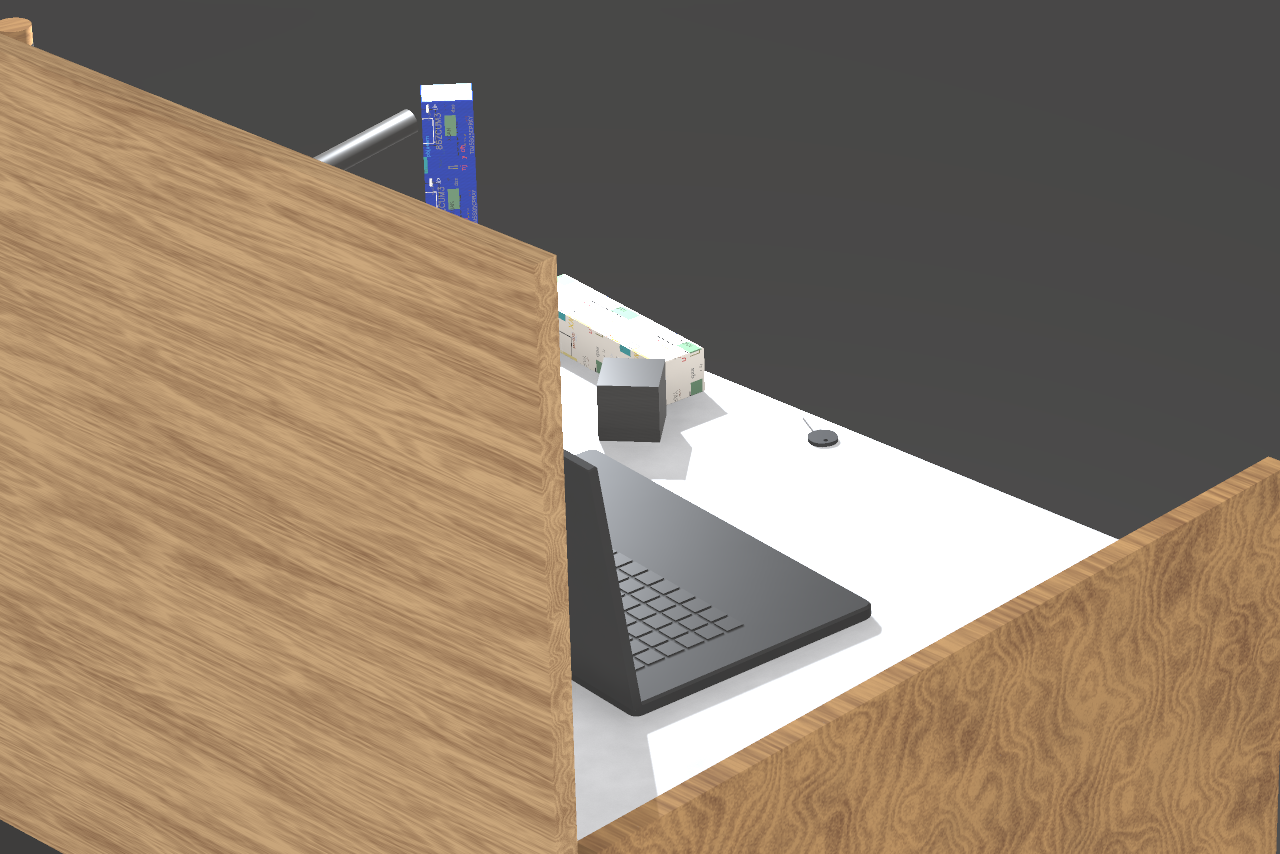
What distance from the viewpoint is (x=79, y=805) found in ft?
12.660

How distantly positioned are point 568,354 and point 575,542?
0.602 m

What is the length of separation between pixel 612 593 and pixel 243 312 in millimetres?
440

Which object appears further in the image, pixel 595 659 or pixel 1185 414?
pixel 1185 414

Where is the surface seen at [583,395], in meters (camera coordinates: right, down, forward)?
(-0.046, -0.026, 4.350)

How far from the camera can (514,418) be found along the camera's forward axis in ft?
10.968

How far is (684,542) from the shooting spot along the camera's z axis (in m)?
4.096

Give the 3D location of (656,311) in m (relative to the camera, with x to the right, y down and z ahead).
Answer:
(0.019, -0.135, 6.199)

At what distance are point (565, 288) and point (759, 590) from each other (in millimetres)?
502

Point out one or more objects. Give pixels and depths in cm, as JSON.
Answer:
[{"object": "block", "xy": [631, 400], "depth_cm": 425.8}]

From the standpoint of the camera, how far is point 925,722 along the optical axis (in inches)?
146.78

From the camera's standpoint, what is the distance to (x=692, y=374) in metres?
4.336

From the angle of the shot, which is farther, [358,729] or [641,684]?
[641,684]

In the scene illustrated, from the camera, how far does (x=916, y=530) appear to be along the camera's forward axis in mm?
4129

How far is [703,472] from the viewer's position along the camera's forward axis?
4224 mm

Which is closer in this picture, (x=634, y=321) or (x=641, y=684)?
(x=641, y=684)

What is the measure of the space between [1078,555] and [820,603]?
8.66 inches

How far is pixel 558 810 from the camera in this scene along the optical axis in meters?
3.460
